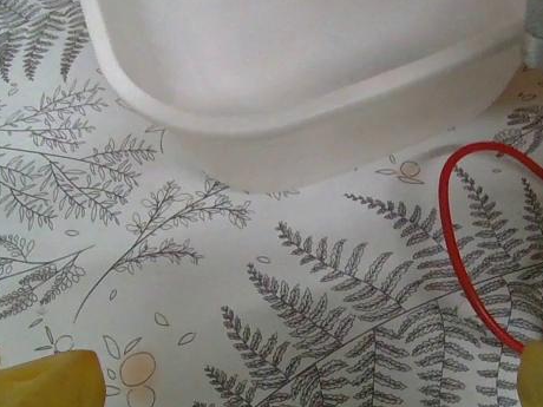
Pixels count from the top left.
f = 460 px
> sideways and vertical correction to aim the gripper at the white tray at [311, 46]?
3 millimeters right / 44 millimeters up
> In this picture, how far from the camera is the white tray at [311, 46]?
212 millimeters
